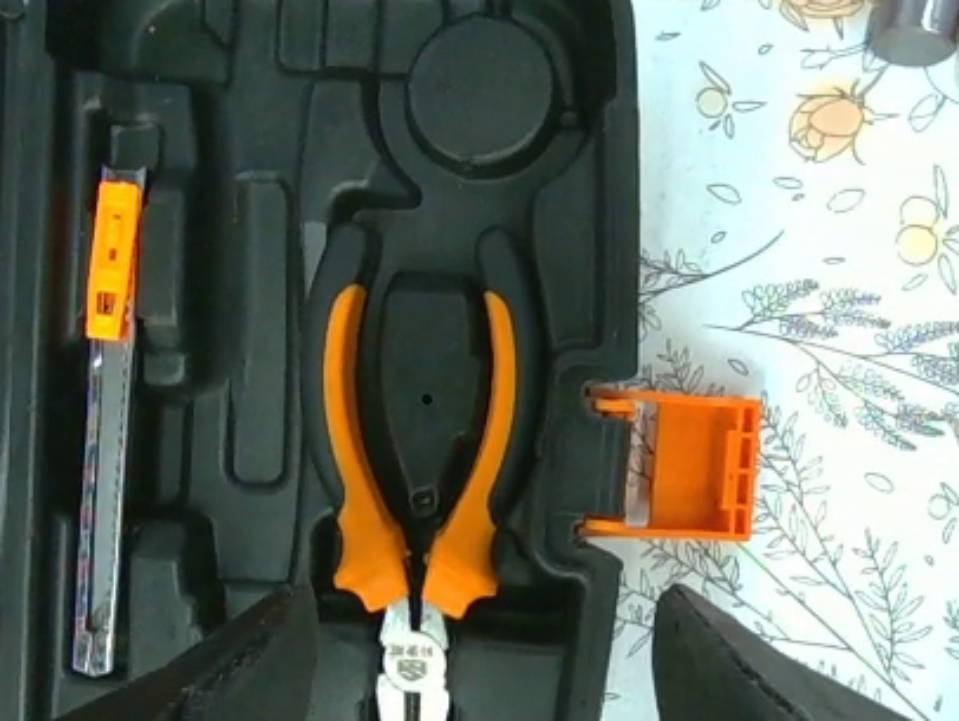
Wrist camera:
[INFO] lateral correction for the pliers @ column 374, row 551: left
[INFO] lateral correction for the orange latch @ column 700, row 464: right
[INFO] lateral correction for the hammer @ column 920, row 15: right
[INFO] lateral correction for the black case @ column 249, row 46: left
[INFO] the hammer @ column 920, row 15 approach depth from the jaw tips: 14 cm
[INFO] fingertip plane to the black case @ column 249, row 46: 16 cm
